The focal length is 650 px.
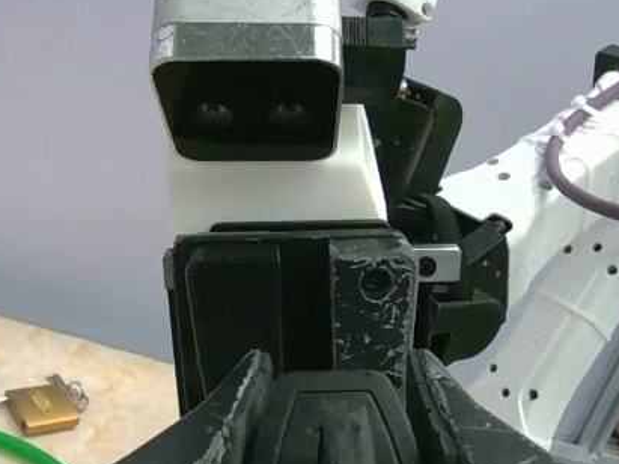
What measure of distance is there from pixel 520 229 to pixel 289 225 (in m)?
0.18

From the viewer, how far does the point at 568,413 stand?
795 millimetres

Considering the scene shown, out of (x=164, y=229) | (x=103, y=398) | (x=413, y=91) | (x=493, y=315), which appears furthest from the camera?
(x=164, y=229)

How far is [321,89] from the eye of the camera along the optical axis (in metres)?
0.15

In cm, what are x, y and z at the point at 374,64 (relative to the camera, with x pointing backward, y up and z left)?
(-15.5, 3.9, -1.5)

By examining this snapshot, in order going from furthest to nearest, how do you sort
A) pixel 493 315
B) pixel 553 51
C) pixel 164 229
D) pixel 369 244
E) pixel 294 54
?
pixel 164 229 > pixel 553 51 > pixel 493 315 > pixel 369 244 > pixel 294 54

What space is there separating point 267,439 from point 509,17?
25.34 inches

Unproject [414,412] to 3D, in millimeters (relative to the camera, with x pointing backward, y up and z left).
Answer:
(-114, -32, -19)

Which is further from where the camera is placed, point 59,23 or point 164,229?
point 164,229

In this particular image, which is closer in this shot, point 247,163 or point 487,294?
point 247,163

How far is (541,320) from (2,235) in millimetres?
606

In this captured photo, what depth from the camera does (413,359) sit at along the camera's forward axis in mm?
133

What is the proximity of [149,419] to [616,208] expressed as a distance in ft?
1.51

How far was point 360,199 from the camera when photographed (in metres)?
0.17

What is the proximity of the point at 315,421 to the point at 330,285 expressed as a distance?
0.184 feet

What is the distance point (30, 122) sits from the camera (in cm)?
72.3

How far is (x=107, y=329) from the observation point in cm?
78.6

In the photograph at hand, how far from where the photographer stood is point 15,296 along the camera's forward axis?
781mm

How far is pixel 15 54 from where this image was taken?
2.306 ft

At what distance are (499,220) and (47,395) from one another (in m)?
0.45

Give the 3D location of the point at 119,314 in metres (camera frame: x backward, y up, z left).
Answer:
(-0.780, -0.099, 0.225)

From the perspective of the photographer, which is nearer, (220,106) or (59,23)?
(220,106)

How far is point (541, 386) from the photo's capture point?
0.44 m
